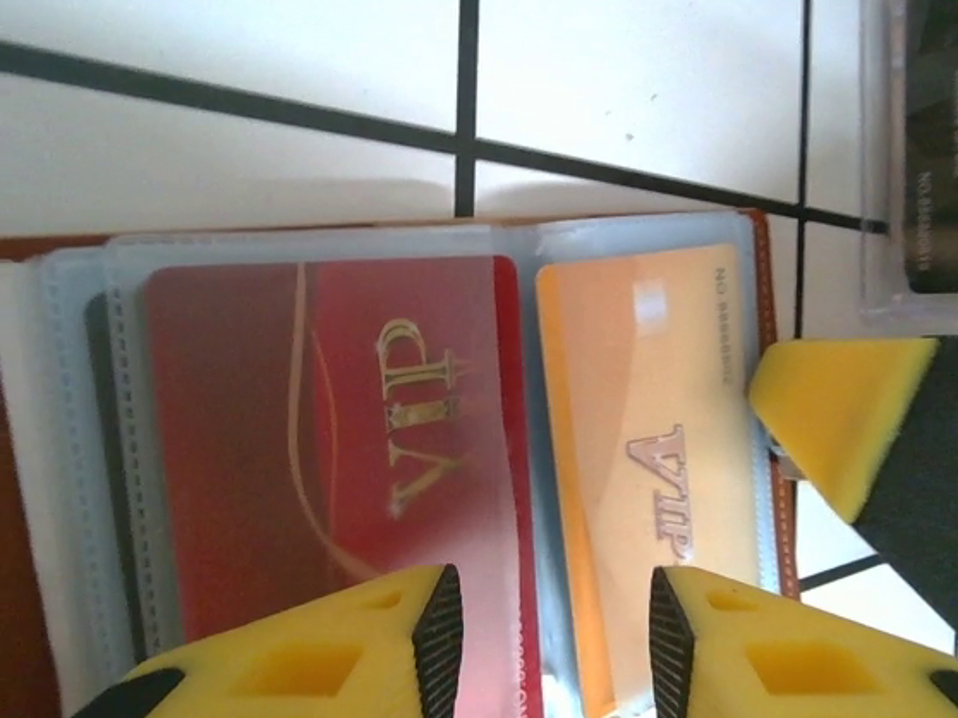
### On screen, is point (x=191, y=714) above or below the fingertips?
Below

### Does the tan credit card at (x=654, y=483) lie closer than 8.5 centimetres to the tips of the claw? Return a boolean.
True

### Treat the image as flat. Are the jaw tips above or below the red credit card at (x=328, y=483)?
Below

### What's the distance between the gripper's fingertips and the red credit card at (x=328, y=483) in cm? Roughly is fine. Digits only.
4

